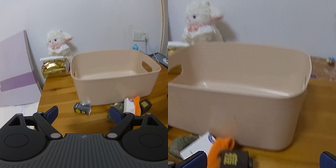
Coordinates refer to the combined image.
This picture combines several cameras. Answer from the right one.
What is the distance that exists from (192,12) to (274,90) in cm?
40.2

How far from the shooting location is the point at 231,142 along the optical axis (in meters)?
0.249

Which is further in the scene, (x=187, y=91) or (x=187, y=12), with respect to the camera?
(x=187, y=12)

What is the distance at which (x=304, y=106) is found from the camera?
14.64 inches

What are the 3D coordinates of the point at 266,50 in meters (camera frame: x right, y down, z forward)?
(0.030, -0.073, 0.380)

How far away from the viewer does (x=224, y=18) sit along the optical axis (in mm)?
651

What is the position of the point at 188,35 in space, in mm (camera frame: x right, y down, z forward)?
(-221, -175, 573)

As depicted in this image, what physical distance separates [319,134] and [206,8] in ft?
1.726

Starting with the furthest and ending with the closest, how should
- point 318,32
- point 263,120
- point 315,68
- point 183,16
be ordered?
point 183,16 > point 318,32 > point 315,68 > point 263,120

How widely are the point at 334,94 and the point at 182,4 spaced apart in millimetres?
662

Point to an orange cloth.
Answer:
(220, 152)

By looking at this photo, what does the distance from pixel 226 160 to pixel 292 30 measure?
0.532 metres

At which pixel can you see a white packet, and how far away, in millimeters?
[197, 145], 240 millimeters

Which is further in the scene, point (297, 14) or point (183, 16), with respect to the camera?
point (183, 16)

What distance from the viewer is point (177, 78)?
0.389 metres

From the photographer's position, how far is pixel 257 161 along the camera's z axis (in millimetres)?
254

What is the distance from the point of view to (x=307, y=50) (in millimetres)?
641

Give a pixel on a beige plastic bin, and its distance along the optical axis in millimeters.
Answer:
(229, 97), 216 millimeters

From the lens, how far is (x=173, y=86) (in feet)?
0.775

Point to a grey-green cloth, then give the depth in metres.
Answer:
[181,145], 0.250 metres

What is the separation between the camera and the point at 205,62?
1.421 ft
